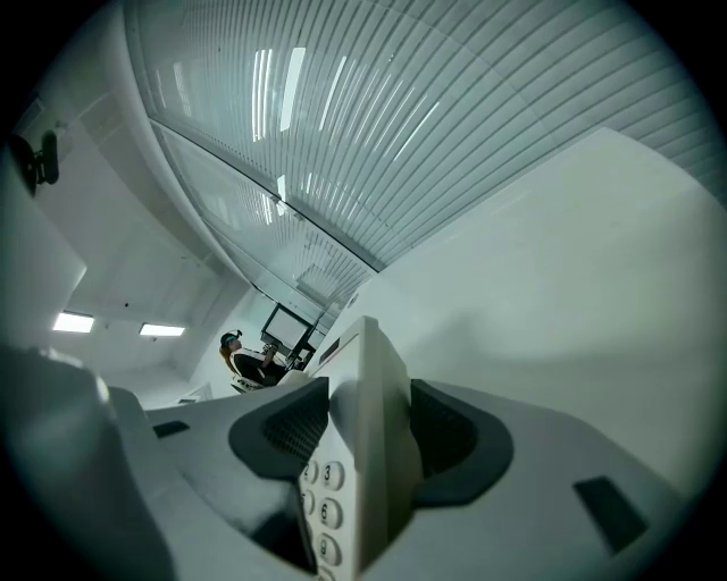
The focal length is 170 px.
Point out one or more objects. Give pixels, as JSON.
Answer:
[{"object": "round number keys", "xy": [327, 510]}]

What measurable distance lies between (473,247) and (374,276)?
0.410 meters

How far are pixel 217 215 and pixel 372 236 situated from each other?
53.22 inches

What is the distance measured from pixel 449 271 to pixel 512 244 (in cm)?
9.4

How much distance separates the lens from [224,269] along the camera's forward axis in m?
3.736

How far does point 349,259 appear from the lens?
0.635 metres

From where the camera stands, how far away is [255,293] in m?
4.053

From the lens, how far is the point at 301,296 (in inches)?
65.41

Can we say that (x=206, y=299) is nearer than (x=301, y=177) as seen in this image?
No

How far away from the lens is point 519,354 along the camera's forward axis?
0.289 ft

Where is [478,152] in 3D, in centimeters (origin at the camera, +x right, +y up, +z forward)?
(17.9, 21.9, 19.6)

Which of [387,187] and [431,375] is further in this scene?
[387,187]

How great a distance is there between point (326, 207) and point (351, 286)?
0.413 meters

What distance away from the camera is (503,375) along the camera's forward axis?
0.295ft

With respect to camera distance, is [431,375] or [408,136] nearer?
[431,375]

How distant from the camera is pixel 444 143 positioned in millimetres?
214

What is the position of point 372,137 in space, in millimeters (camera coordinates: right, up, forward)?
(13, 292, 262)

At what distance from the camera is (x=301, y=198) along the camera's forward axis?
49.9cm
